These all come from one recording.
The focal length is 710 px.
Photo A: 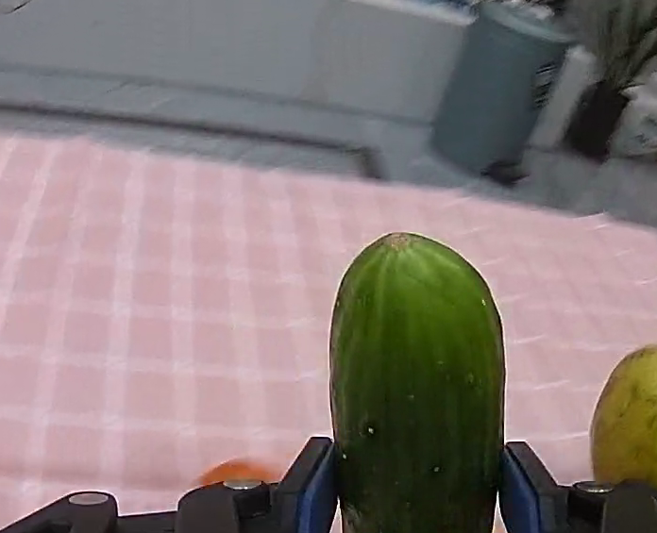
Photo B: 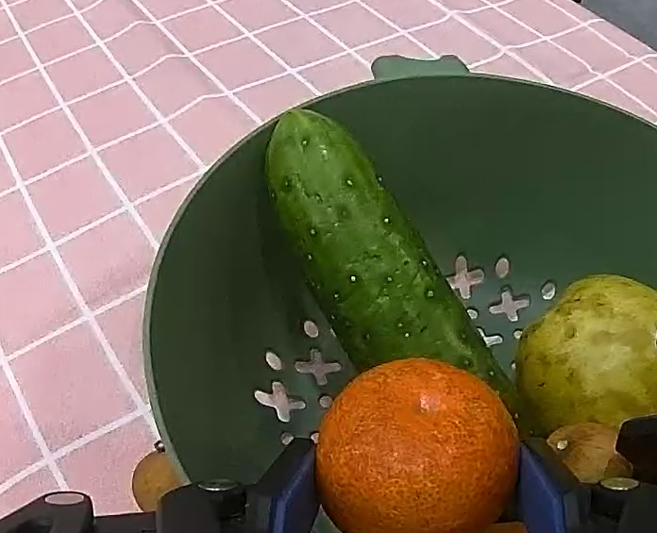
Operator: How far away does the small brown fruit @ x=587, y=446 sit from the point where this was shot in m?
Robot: about 0.17 meters
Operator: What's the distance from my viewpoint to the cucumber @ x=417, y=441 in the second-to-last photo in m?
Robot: about 0.12 meters
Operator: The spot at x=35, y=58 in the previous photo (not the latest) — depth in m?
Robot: about 1.54 meters
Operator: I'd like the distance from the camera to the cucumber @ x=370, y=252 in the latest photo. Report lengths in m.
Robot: about 0.19 meters
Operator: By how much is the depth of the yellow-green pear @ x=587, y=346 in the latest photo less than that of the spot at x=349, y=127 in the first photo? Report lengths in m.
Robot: 1.54 meters
